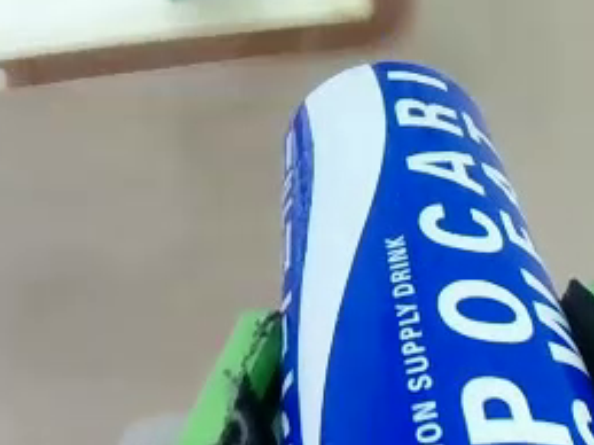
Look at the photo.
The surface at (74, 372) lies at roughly 52 centimeters from the camera.
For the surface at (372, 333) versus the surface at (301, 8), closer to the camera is the surface at (372, 333).
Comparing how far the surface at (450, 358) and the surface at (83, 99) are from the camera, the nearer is the surface at (450, 358).
